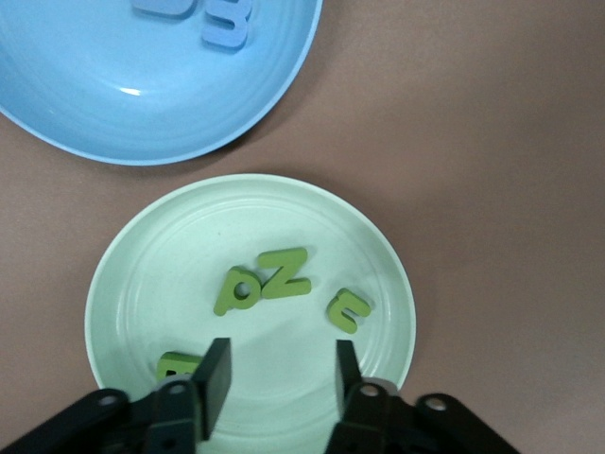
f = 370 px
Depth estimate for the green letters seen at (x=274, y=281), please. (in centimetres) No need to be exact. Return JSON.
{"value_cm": 23}
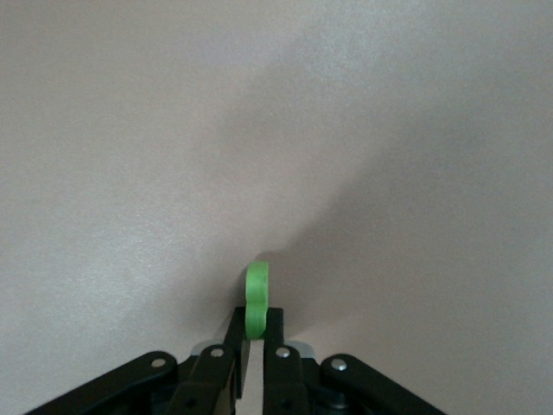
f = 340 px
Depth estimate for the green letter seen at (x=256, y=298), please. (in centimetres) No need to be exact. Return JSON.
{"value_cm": 14}
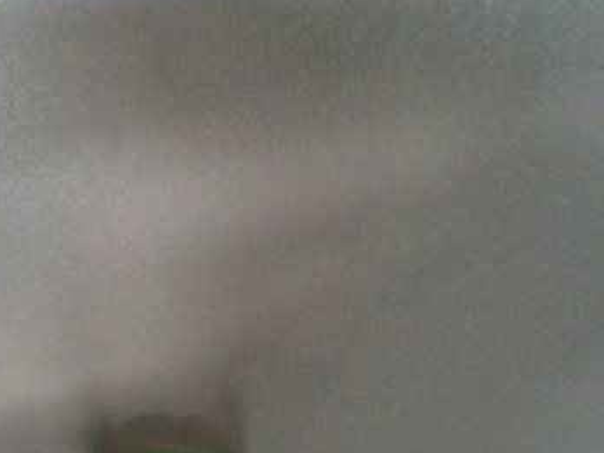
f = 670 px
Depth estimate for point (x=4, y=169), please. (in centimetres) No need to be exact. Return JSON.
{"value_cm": 13}
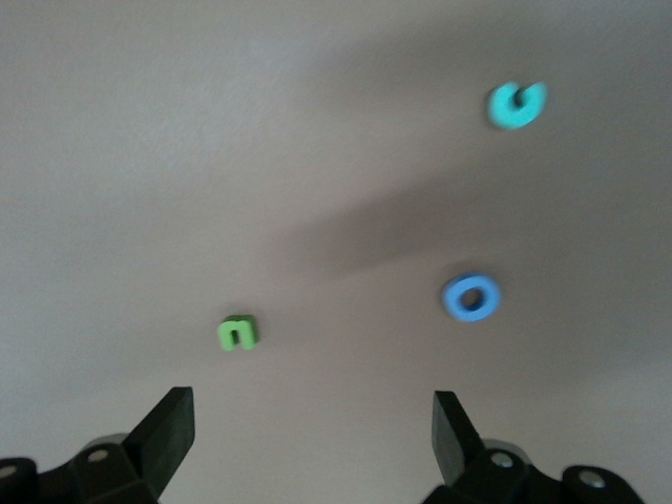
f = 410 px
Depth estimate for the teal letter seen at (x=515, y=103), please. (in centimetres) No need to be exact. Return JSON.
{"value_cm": 22}
